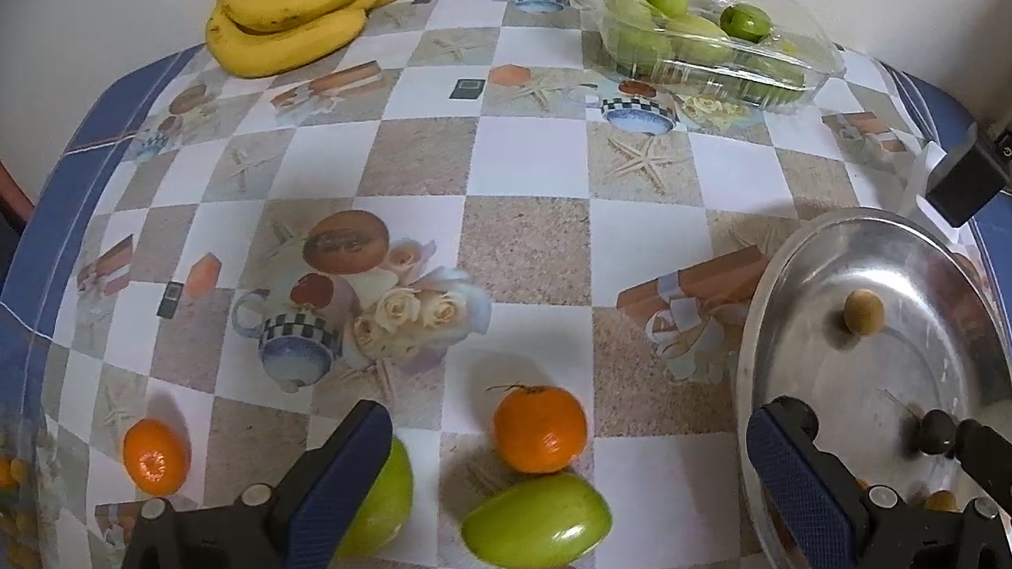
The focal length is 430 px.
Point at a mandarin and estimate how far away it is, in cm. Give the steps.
Location: (540, 429)
Opposite edges: (492, 430), (588, 430)
Apparent span = 588 - 492 = 96 px
Real span ≈ 3.5 cm
Depth = focal length × real span / apparent span = 430 × 3.5 / 96 = 15.7 cm
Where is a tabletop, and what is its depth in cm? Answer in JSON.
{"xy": [530, 177], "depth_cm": 23.2}
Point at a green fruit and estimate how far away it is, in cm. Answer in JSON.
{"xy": [537, 519], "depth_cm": 13.1}
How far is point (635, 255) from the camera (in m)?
0.215
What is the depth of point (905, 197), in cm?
25.1
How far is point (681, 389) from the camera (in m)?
0.187
